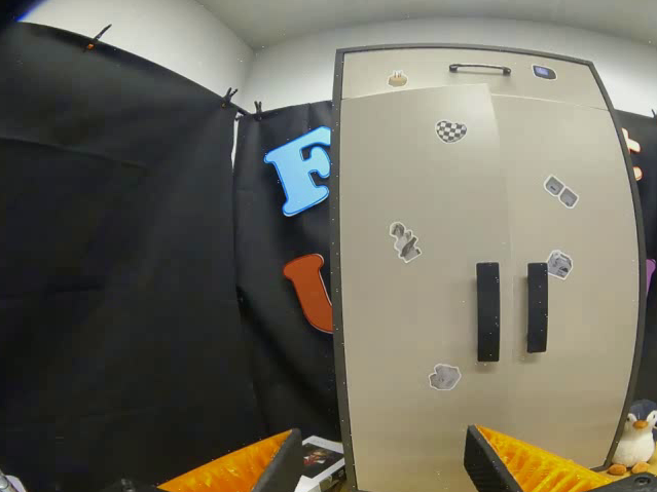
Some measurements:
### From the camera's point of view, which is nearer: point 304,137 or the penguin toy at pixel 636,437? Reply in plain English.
Between the penguin toy at pixel 636,437 and point 304,137, the nearer to the camera turns out to be the penguin toy at pixel 636,437.

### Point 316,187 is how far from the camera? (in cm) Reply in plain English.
The z-distance from the camera to point 316,187 is 114.3 centimeters.

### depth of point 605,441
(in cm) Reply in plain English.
Relative to the camera, point 605,441 sits at a depth of 31.8 centimeters.

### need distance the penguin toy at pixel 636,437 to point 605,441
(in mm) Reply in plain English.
Between the penguin toy at pixel 636,437 and point 605,441, the distance is 252 millimeters.

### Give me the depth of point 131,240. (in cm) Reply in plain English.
The camera sees point 131,240 at a depth of 77.9 centimeters.

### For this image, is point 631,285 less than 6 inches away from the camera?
No.

